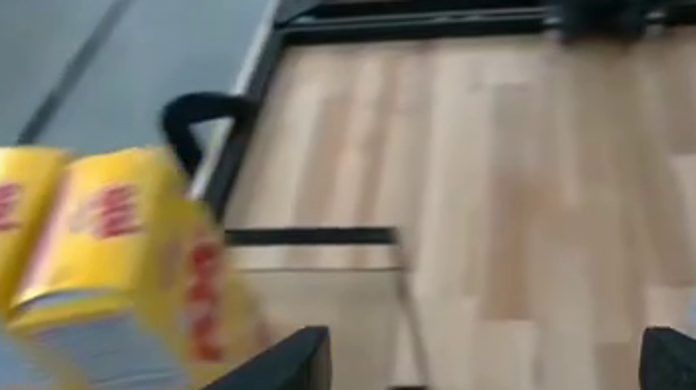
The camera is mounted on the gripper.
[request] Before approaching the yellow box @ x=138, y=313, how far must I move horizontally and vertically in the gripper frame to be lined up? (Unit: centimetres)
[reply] It's 10.4cm to the left and 3.4cm down.
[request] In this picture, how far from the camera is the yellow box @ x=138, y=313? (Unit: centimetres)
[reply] I'd say 20.3cm.
